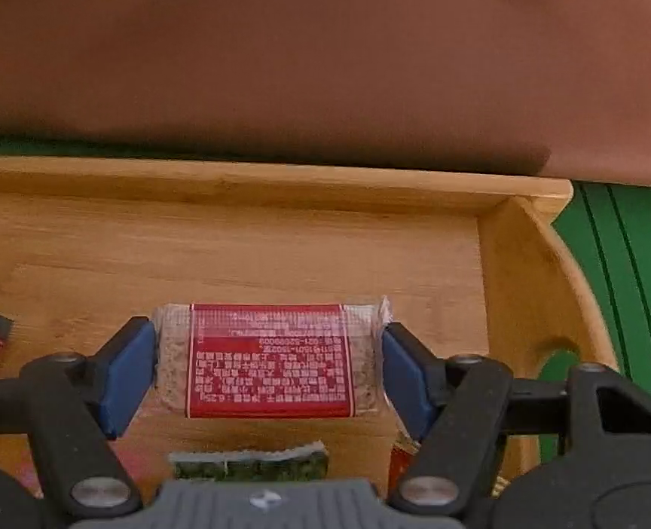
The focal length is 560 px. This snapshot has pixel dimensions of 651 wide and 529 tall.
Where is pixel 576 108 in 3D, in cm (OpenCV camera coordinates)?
(13.1, -7.6, 26.2)

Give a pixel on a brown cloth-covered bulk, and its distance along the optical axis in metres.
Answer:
(274, 16), 0.282 metres

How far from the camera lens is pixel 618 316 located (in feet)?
0.73

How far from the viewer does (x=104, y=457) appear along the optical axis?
6.5cm

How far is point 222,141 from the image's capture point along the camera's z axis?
0.28 meters

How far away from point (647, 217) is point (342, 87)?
0.17 meters

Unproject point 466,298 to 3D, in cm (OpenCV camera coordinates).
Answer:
(5.6, 1.4, 21.8)

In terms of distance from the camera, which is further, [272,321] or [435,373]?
[272,321]

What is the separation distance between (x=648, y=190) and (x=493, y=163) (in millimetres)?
93

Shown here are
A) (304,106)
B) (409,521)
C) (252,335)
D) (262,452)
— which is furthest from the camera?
(304,106)

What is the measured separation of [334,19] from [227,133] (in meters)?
0.09

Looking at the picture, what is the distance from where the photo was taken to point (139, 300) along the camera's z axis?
0.722 feet

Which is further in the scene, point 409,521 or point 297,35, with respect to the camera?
point 297,35

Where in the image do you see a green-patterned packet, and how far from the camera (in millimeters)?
[247, 465], 164 millimeters

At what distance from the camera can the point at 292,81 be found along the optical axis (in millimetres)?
277

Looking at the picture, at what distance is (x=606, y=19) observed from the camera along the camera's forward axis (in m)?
0.26

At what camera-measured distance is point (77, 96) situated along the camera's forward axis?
28.2 centimetres

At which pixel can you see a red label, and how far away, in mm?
(266, 359), 140 mm

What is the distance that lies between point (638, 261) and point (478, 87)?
4.66 inches

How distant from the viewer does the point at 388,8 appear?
28.3cm
